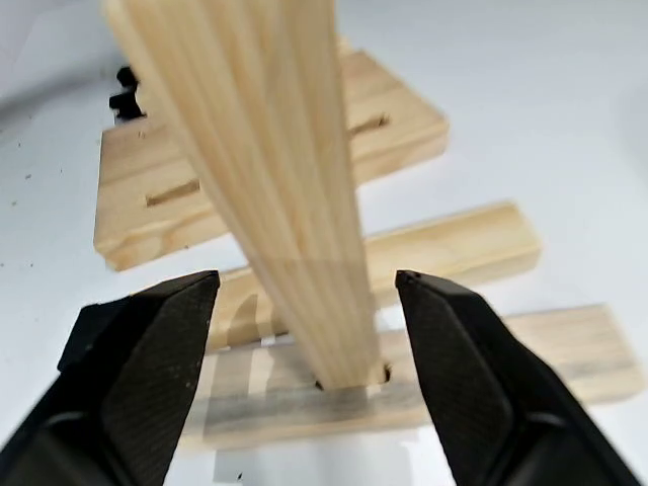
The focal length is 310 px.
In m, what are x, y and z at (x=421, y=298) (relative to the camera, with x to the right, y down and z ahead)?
(0.029, 0.010, 0.084)

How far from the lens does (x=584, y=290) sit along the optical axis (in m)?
0.151

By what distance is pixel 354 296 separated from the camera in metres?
0.094

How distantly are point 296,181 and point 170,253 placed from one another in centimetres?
16.2

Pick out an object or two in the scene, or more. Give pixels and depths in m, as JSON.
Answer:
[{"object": "outer leg", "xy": [305, 399], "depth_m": 0.133}, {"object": "crossbar", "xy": [272, 182], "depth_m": 0.063}]

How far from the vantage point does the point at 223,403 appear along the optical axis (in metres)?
0.137

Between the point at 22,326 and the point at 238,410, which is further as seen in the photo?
the point at 22,326

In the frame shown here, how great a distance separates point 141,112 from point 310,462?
332 mm

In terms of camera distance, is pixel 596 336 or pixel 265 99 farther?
pixel 596 336

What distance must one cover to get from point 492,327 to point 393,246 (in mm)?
101

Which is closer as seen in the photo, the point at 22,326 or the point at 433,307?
the point at 433,307

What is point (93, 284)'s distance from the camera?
193 millimetres

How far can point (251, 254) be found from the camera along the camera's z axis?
7.6 cm

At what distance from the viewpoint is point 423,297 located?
83 mm

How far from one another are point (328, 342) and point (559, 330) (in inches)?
4.46

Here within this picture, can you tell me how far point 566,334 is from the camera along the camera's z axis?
0.140 meters

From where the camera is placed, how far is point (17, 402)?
153 mm

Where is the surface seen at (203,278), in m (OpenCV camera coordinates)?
(-0.034, 0.005, 0.094)
